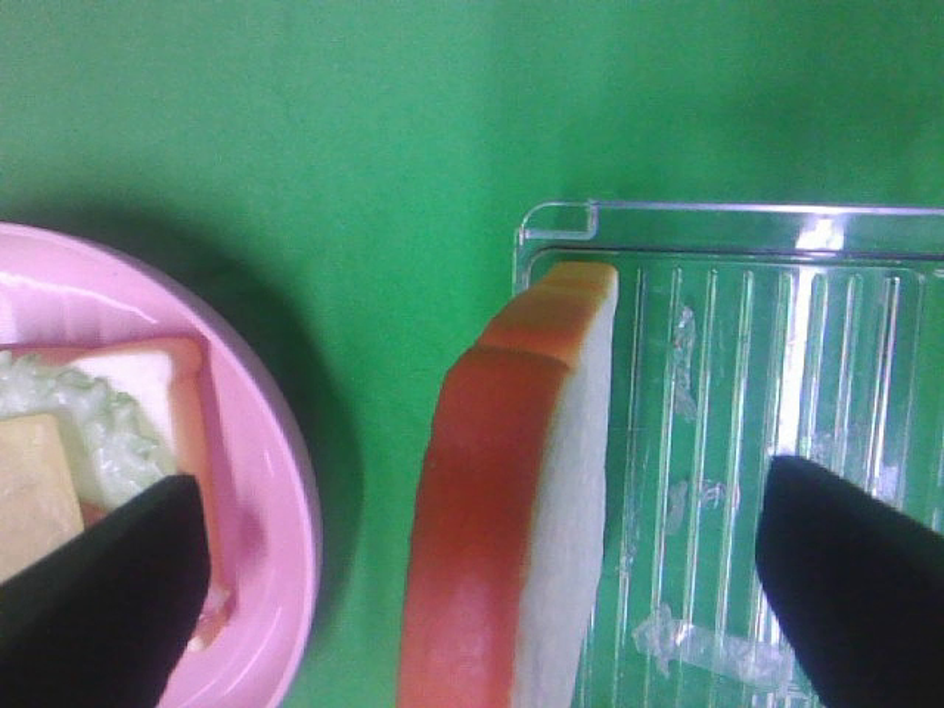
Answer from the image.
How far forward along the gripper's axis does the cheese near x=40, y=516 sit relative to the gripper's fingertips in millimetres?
Looks like 102 millimeters.
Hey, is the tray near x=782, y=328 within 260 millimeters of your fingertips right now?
yes
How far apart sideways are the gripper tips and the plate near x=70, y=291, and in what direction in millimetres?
Probably 135 millimeters to the left.
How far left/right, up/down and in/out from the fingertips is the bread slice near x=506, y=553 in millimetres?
I'd say 5 millimeters to the right, 1 millimeter down and 7 millimeters back.
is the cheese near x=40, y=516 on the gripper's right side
no
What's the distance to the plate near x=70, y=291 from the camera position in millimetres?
About 256 millimeters.
